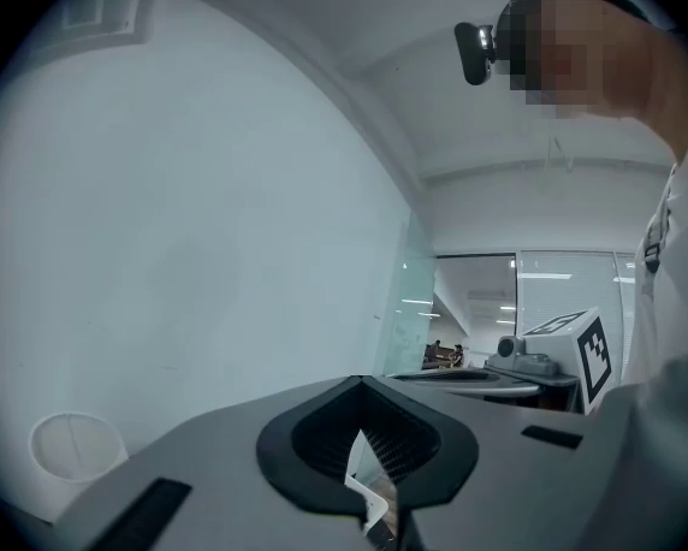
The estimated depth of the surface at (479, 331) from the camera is 154.0 inches.
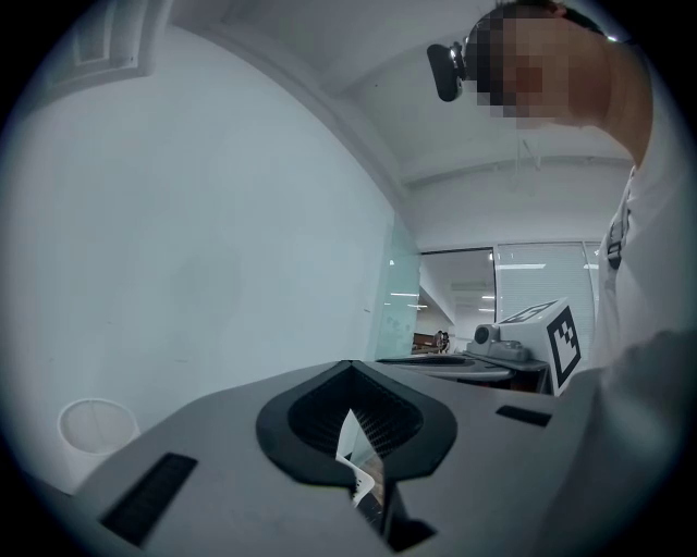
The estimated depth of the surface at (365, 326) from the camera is 47.5 inches.
